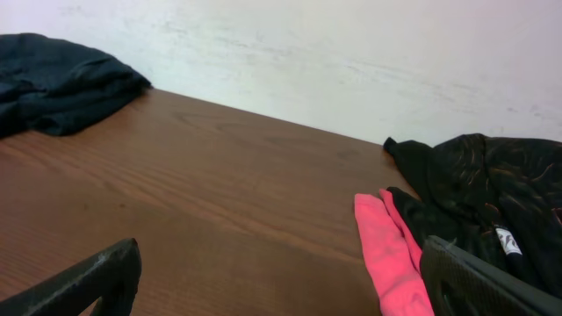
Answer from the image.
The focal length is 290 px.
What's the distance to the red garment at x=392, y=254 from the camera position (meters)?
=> 0.329
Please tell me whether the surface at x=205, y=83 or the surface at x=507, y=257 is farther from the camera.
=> surface at x=205, y=83
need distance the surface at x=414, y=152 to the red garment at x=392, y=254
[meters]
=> 0.281
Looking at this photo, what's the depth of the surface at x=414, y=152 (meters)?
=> 0.546
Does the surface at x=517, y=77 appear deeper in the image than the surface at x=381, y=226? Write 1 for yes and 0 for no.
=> 1
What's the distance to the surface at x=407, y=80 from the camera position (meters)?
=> 0.529
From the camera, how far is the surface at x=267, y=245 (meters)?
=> 0.321
